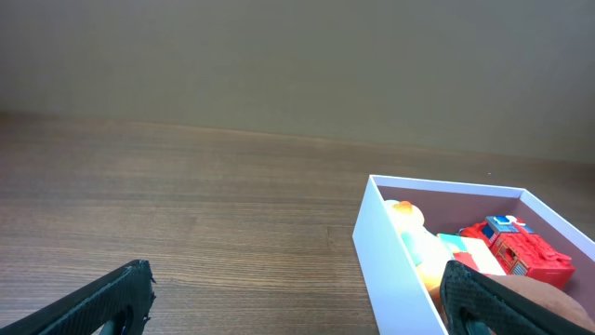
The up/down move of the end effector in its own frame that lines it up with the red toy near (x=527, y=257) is 12.6 cm down.
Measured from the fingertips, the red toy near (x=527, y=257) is 28.9 cm away.
